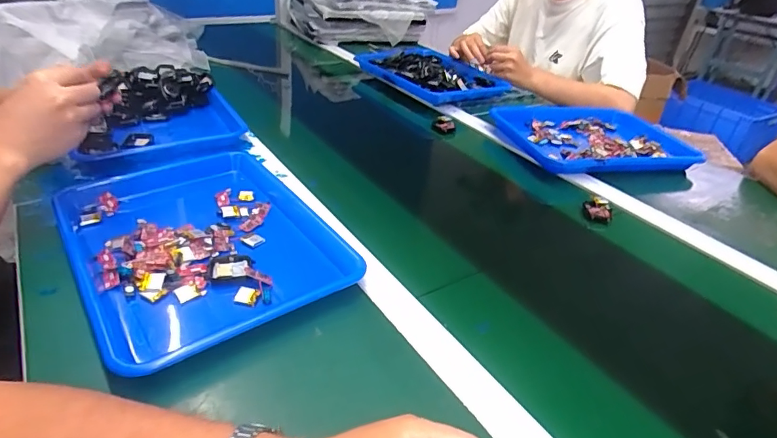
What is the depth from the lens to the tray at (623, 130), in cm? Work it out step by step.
Edge pixels: (489, 112), (704, 161)
Real size across the view: about 41.8 cm
Size in pixels = sqrt((704 - 489)^2 + (161 - 112)^2) = 221 px
Focal length: about 470 px
Distance = focal length * real size / size in pixels = 470 * 41.8 / 221 = 88.9 cm
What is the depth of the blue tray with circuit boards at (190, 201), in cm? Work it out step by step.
Edge pixels: (95, 341), (355, 250)
Real size across the view: about 31.1 cm
Size in pixels = sqrt((355 - 95)^2 + (341 - 250)^2) = 275 px
Distance = focal length * real size / size in pixels = 470 * 31.1 / 275 = 53.2 cm
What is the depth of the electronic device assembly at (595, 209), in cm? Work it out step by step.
Edge pixels: (581, 210), (611, 210)
Real size across the view: about 4.2 cm
Size in pixels = 611 - 581 = 30 px
Distance = focal length * real size / size in pixels = 470 * 4.2 / 30 = 65.8 cm
